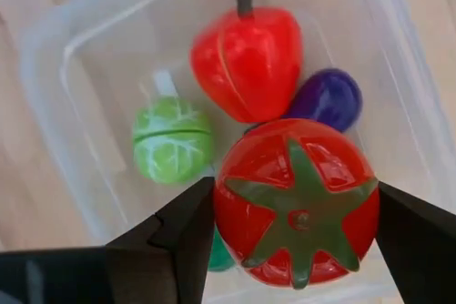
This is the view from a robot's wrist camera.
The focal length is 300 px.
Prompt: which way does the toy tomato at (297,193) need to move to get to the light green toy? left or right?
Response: left

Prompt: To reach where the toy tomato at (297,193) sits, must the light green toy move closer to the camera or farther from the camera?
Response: closer

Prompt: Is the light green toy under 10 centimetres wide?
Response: yes

